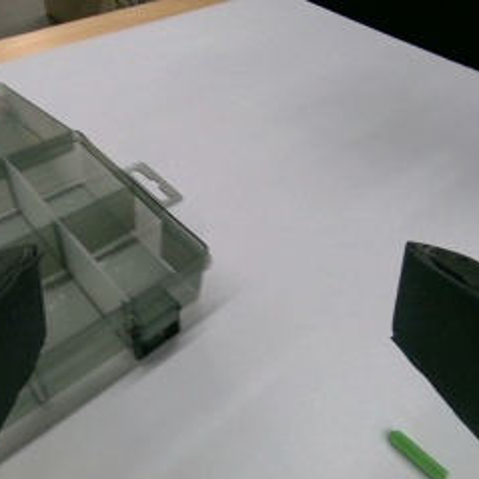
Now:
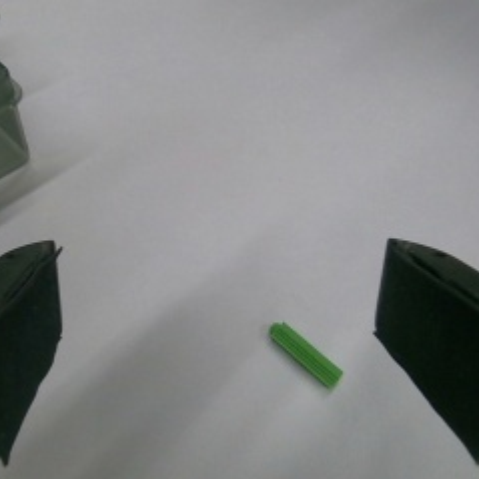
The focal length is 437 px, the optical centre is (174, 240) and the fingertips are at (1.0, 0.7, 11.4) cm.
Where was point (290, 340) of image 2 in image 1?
[406, 445]
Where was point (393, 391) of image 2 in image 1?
out of view
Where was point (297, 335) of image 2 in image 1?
[411, 441]
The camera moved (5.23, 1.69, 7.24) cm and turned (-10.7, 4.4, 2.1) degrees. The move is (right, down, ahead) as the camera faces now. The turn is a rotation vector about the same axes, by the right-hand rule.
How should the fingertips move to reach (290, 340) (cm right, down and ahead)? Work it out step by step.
In image 1: (406, 445)
Lens distortion: small
With the camera's turn undone = (406, 445) rotated by (10.7, -4.4, -2.1) degrees = (357, 340)
Parallax in x = 357 - 290 = 67 px
Pixels from centre = 357 - 174 = 183 px
Depth = (focal length * move right - pixels from centre * move ahead) / parallax = (437 * 5.23 - 183 * 7.24) / 67 = (2285.51 - 1324.92) / 67 = 960.59 / 67 = 14.3 cm
Right of the camera = (x - centre x) * depth / focal length = (290 - 174) * 14.3 / 437 = 3.8 cm
Down from the camera = (y - centre y) * depth / focal length = (340 - 240) * 14.3 / 437 = 3.3 cm
From the fingertips = (right, down, depth) - fingertips = (3.8, 3.3, 14.3) - (1.0, 0.7, 11.4) = (2.8, 2.6, 2.9) cm
Would the fingertips close on that exact spot? no
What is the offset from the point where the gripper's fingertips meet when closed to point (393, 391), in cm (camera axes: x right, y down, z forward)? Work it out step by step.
In image 1: out of view, so can't triangulate
Depth by eye ~ 13.7 cm
Right of the camera = (x - centre x) * depth / focal length = (393 - 174) * 13.7 / 437 = 6.9 cm
Down from the camera = (y - centre y) * depth / focal length = (391 - 240) * 13.7 / 437 = 4.7 cm
From the fingertips = (right, down, depth) - fingertips = (6.9, 4.7, 13.7) - (1.0, 0.7, 11.4) = (5.9, 4.0, 2.3) cm
Would the fingertips close on that exact spot? no
